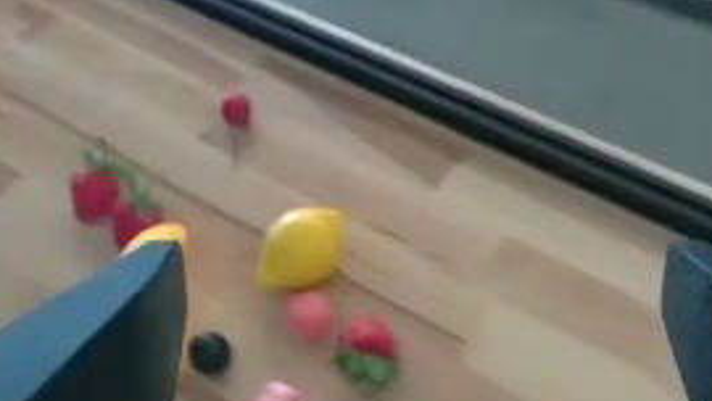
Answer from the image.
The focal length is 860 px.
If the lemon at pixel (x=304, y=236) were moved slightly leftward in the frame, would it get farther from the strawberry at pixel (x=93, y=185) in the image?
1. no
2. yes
1
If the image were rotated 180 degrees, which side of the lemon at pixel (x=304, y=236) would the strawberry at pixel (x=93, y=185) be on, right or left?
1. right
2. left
1
